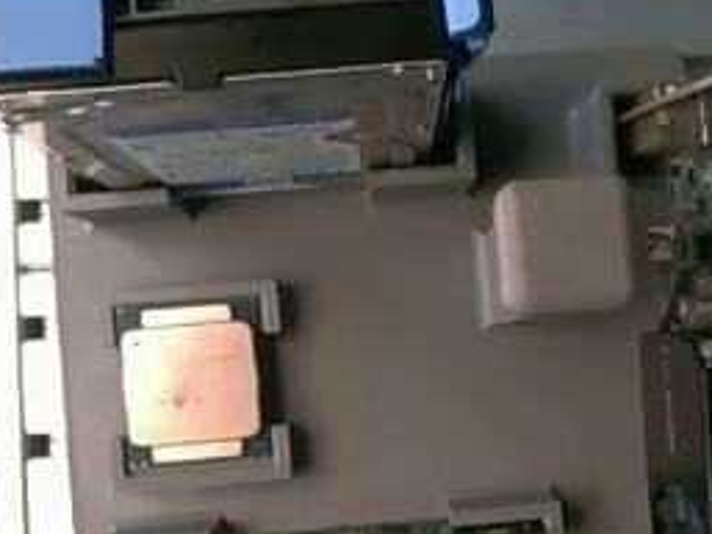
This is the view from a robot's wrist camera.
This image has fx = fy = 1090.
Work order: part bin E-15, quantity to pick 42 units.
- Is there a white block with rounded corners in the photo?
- Yes, there is.
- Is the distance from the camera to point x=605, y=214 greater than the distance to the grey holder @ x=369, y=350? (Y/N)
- N
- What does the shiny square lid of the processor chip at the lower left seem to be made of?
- Metal
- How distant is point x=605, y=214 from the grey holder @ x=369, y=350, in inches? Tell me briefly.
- Taking depth into account, the grey holder @ x=369, y=350 and point x=605, y=214 are 5.9 inches apart.
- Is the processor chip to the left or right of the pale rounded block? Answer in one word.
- Left
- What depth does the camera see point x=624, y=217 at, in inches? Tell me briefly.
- Point x=624, y=217 lies at roughly 9.0 inches from the camera.
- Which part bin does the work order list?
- Bin E-15
